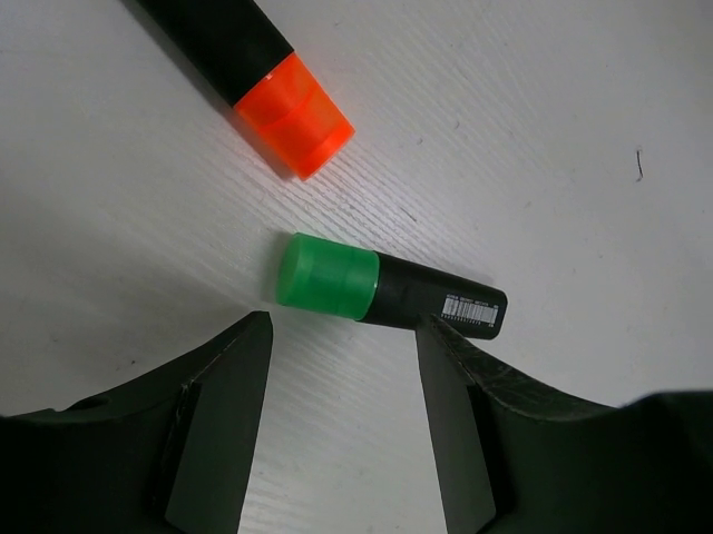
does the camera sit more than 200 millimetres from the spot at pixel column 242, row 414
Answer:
no
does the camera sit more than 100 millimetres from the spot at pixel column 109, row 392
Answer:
no
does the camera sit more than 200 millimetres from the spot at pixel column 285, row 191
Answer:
no
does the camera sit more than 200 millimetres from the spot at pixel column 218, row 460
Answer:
no
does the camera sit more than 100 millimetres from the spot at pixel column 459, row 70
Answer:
yes
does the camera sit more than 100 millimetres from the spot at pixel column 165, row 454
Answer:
no
